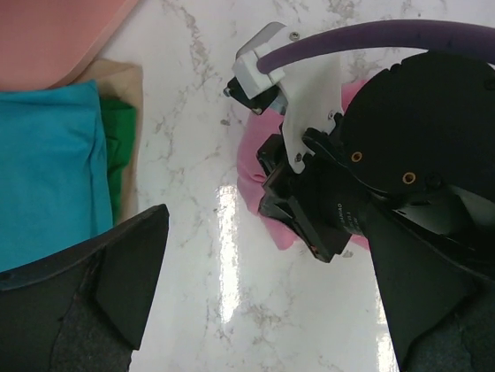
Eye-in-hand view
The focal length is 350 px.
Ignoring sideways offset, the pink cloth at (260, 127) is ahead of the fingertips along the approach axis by 6 inches.
